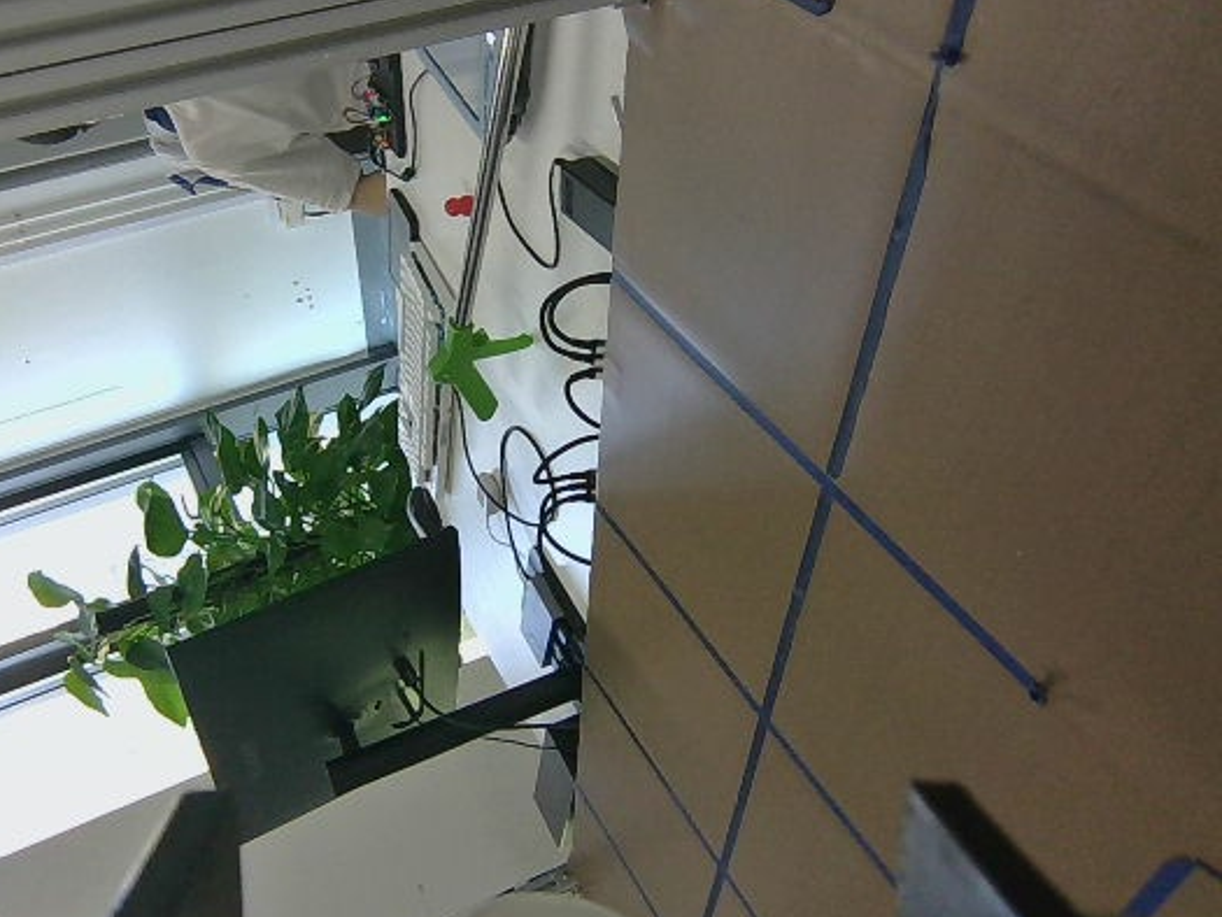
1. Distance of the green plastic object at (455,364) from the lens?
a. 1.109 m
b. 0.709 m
a.
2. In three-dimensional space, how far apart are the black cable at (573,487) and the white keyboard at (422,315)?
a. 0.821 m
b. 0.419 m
b.
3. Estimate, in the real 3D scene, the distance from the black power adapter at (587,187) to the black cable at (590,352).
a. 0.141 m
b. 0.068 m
a.
